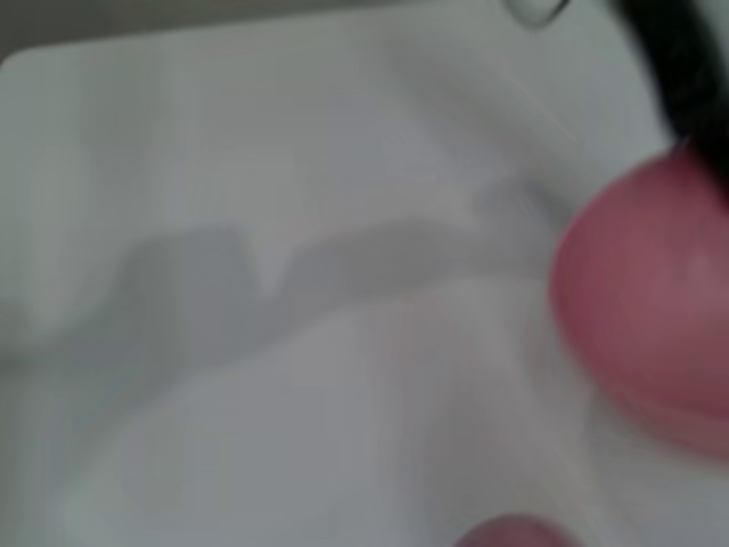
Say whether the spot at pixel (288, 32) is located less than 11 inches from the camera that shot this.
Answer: No
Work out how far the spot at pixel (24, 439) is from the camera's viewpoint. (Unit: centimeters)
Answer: 36.5
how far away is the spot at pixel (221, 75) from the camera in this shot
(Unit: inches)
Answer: 23.2
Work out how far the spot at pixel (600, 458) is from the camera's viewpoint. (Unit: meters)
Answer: 0.352
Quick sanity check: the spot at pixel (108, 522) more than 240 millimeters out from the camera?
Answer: Yes
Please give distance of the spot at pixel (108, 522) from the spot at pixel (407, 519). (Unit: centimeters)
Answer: 14.4
